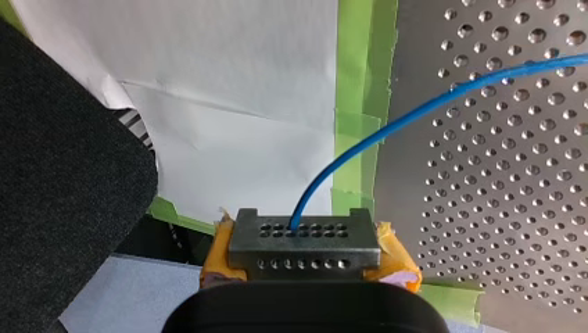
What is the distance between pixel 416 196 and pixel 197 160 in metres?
0.26

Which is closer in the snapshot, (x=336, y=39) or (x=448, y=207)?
(x=336, y=39)

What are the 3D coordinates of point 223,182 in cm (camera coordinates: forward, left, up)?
(49.3, 8.5, -0.5)

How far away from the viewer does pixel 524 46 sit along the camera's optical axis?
9.97 inches

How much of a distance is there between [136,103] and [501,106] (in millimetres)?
392

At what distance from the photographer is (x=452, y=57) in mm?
275

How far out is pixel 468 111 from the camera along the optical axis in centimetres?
29.6

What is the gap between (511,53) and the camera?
25.9 cm

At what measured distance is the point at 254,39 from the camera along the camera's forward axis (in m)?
0.34

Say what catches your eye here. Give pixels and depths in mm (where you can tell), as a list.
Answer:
- perforated table (499,193): 330 mm
- blue cable (387,131)

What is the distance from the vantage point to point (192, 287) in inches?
21.69

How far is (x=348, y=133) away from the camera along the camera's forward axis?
35.3cm

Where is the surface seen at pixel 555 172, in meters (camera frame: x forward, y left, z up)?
(0.299, -0.185, 0.004)

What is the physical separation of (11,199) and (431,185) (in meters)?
0.40

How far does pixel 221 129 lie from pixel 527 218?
0.30 meters

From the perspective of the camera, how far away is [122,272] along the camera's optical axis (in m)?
0.57

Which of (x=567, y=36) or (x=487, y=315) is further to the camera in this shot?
(x=487, y=315)

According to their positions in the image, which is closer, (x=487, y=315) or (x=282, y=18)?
(x=282, y=18)
